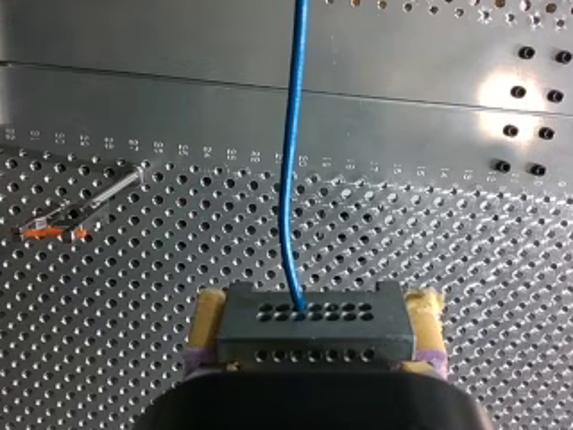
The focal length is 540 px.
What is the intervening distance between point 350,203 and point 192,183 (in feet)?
0.442

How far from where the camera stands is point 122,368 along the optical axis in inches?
20.11

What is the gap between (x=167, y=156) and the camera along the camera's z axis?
45.4 centimetres

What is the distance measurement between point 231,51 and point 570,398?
1.467 feet

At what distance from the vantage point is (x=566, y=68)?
1.391ft

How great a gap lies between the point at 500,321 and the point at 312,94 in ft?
0.879

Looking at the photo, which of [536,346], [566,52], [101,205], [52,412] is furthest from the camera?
[52,412]

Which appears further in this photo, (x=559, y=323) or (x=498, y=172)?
(x=559, y=323)

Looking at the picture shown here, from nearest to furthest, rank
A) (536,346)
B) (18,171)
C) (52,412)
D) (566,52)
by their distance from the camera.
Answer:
(566,52)
(18,171)
(536,346)
(52,412)

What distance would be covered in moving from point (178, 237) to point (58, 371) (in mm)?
179

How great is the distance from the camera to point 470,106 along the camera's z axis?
436 mm

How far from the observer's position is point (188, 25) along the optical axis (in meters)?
0.425

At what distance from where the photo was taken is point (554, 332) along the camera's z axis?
48.8 centimetres

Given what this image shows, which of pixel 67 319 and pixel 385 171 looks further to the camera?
pixel 67 319

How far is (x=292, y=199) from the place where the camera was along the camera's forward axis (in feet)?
1.512

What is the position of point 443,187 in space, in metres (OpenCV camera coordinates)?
(0.133, -0.024, 0.454)

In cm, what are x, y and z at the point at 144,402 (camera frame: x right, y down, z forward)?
(-13.6, 18.0, 52.1)

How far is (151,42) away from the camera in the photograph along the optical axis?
0.429 metres

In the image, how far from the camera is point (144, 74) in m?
0.437

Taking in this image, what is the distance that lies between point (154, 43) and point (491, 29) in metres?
0.262

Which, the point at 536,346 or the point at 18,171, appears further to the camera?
the point at 536,346

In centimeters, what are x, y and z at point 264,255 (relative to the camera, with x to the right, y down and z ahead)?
(-2.0, 3.6, 47.5)

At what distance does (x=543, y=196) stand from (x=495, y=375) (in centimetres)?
17.7
